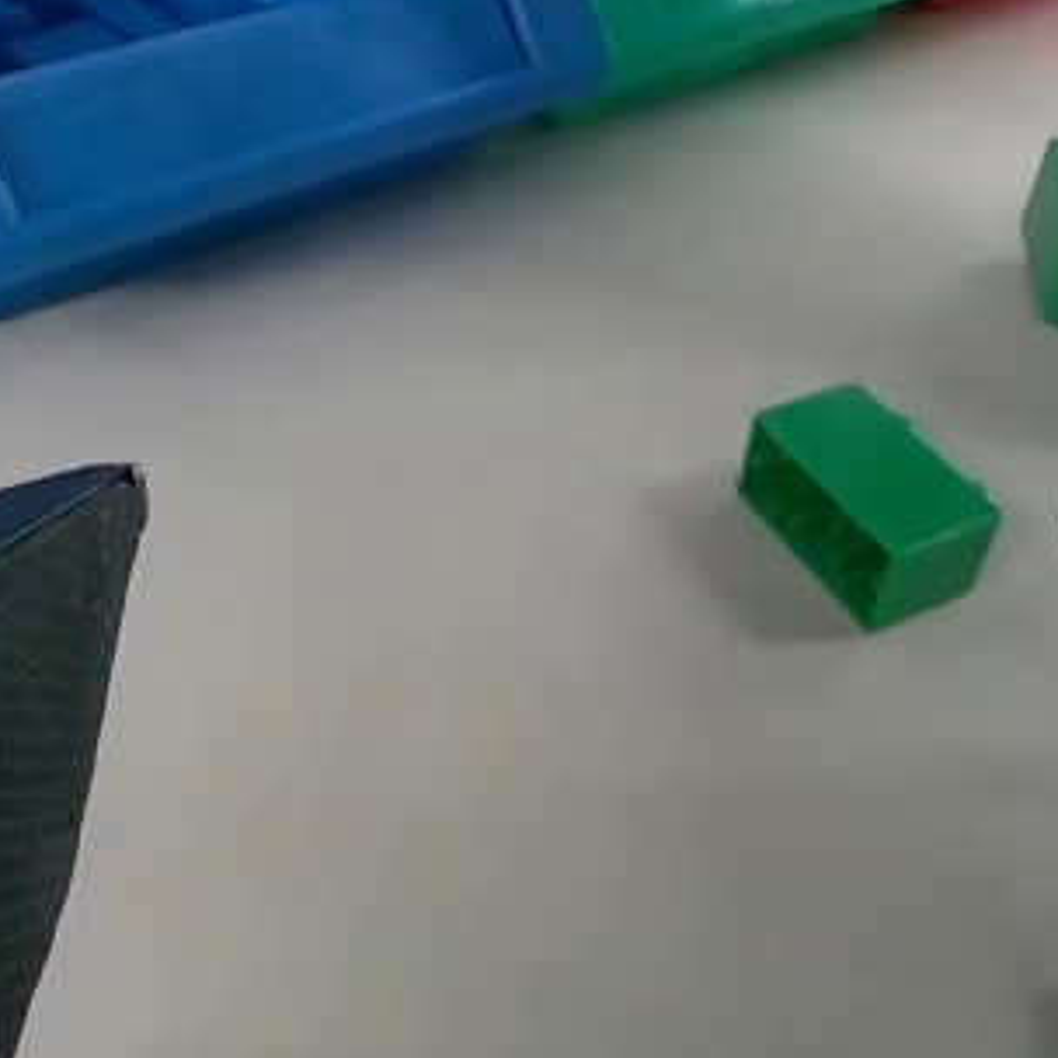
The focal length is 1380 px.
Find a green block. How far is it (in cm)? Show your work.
Pixel: (889, 527)
Endpoints: (780, 406), (959, 596)
Size in the image = √((959 − 780)² + (596 − 406)²) = 261 px
Real size ≈ 3.6 cm
Depth = focal length × real size ÷ size in the image = 1380 × 3.6 ÷ 261 = 19.0 cm
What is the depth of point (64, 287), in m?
0.23
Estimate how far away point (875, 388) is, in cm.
22.3
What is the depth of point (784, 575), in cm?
19.1
